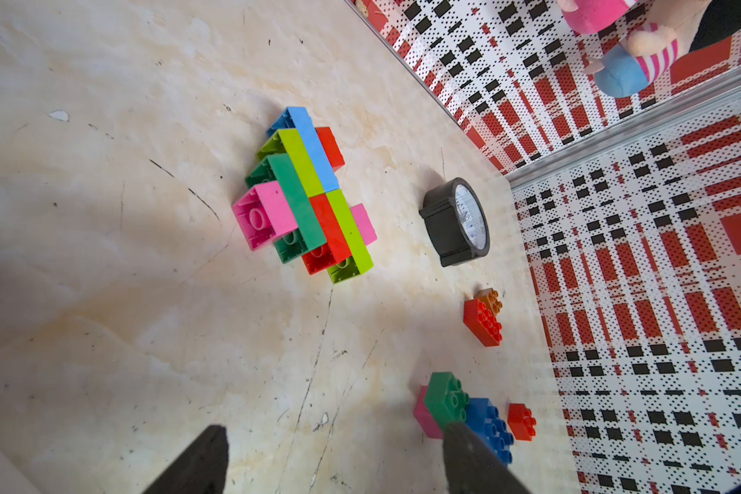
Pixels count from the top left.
Align with the black clock: left or right?
That's right.
Looking at this frame, should the TCP go left to align with the red block?
nope
How far does the hand need to go straight ahead to be even with the black clock, in centimeters?
Approx. 29.1 centimetres.
How far ahead, along the approach direction, is the red block from the gripper fingers, in centimeters?
25.7 centimetres from the fingertips.
